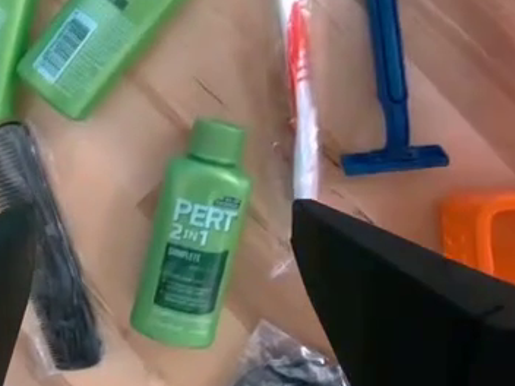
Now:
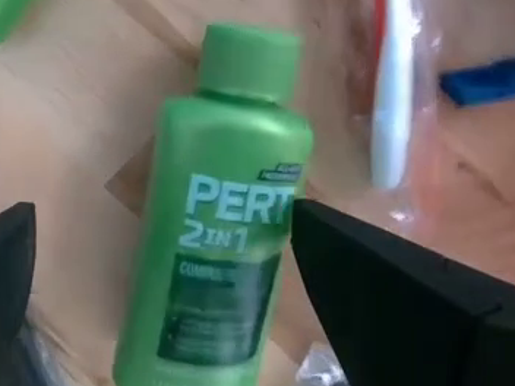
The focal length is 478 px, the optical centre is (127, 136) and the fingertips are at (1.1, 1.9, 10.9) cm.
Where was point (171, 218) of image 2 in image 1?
[166, 222]
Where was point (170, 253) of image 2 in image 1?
[164, 242]
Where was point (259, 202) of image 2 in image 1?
[214, 217]
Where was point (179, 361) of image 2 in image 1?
[166, 307]
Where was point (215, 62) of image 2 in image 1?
[199, 140]
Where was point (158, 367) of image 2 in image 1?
[155, 310]
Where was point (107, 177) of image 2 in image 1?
[138, 199]
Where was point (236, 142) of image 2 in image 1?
[207, 184]
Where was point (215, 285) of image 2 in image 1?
[188, 263]
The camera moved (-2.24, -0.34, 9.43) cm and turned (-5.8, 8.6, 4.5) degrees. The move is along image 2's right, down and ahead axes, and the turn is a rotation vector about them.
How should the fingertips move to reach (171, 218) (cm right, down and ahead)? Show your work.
In image 1: (166, 222)
Lens distortion: small
With the camera's turn undone = (166, 222) rotated by (5.8, -8.6, -4.5) degrees = (99, 172)
Parallax in x = 99 - 171 = -72 px
Pixels from centre = 99 - 127 = -28 px
Depth = (focal length * move right - pixels from centre * move ahead) / parallax = (478 * (-2.24) - (-28) * 9.43) / (-72) = (-1070.72 - (-264.04)) / (-72) = -806.68 / (-72) = 11.2 cm
Right of the camera = (x - centre x) * depth / focal length = (171 - 127) * 11.2 / 478 = 1.0 cm
Down from the camera = (y - centre y) * depth / focal length = (218 - 136) * 11.2 / 478 = 1.9 cm
Offset = (right, down, depth) - fingertips = (1.0, 1.9, 11.2) - (1.1, 1.9, 10.9) = (-0.1, 0.0, 0.3) cm
Between the fingers? yes
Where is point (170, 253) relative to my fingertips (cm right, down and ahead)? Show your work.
In image 1: (164, 242)
Lens distortion: small
With the camera's turn undone = (164, 242) rotated by (5.8, -8.6, -4.5) degrees = (98, 192)
Parallax in x = 98 - 170 = -72 px
Pixels from centre = 98 - 127 = -29 px
Depth = (focal length * move right - pixels from centre * move ahead) / parallax = (478 * (-2.24) - (-29) * 9.43) / (-72) = (-1070.72 - (-273.47)) / (-72) = -797.25 / (-72) = 11.1 cm
Right of the camera = (x - centre x) * depth / focal length = (170 - 127) * 11.1 / 478 = 1.0 cm
Down from the camera = (y - centre y) * depth / focal length = (253 - 136) * 11.1 / 478 = 2.7 cm
Offset = (right, down, depth) - fingertips = (1.0, 2.7, 11.1) - (1.1, 1.9, 10.9) = (-0.1, 0.8, 0.2) cm
Between the fingers? yes
